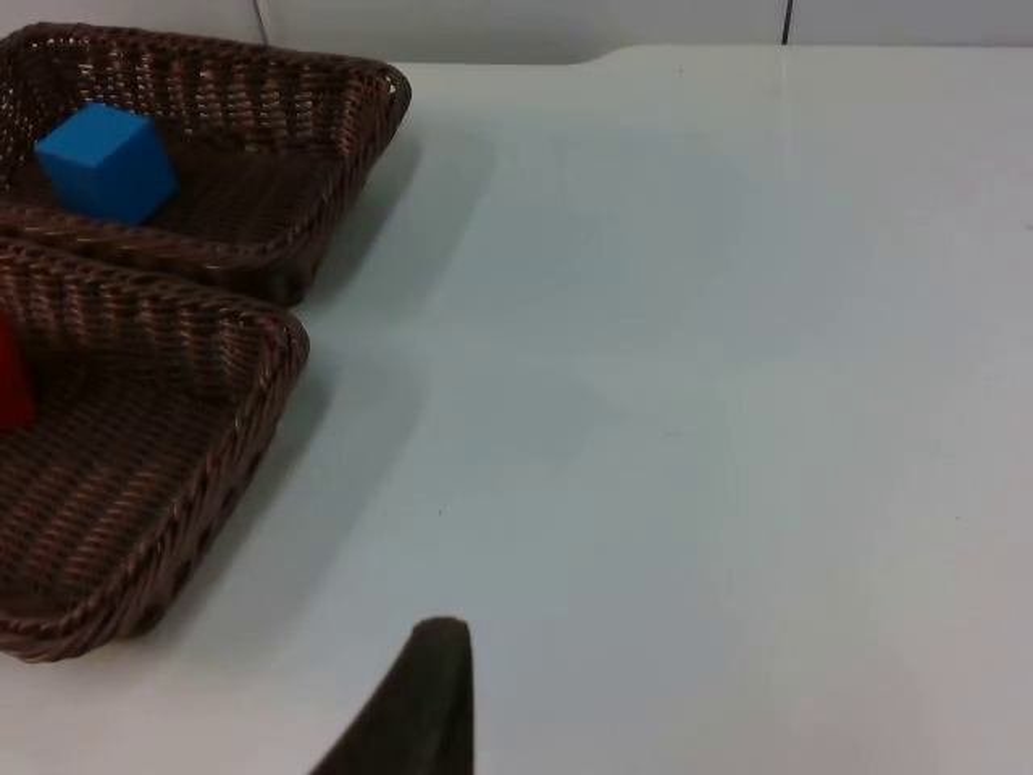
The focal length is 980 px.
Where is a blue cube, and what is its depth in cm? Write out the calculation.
Position in the image: (105, 162)
Edges: (60, 195), (158, 139)
Span in the image = √((158 - 60)² + (195 - 139)²) = 113 px
True span ≈ 6.6 cm
Depth = focal length × true span / span in the image = 980 × 6.6 / 113 = 57.2 cm
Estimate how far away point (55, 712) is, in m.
0.422
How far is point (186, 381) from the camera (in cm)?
51.2
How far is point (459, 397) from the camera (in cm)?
52.1
